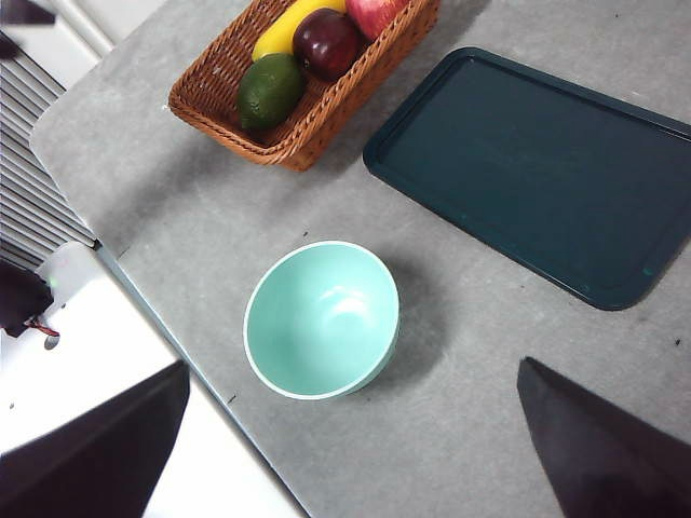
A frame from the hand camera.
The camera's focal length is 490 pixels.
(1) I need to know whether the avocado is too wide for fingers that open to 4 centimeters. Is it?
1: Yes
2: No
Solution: 1
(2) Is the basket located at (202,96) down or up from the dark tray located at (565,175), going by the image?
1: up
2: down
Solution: 1
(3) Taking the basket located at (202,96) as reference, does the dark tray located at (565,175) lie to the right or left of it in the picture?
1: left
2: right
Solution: 2
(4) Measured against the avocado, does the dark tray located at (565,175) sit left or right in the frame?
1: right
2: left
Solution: 1
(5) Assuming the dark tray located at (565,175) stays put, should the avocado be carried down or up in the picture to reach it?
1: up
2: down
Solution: 2
